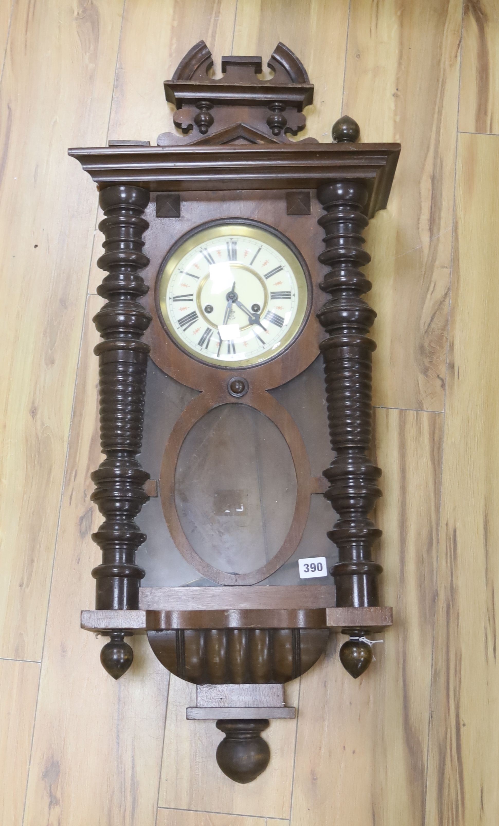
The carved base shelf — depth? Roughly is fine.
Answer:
1.3 metres
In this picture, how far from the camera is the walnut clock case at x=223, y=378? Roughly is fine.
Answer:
1.4 metres
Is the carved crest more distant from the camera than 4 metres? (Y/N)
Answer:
N
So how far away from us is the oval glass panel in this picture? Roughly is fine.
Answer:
1.4 metres
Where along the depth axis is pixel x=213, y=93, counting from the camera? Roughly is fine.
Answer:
1.5 metres
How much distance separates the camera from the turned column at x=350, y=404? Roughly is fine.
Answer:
1.4 metres
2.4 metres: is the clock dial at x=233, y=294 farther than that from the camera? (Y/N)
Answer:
N
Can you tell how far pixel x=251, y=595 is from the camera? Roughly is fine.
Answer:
1.4 metres
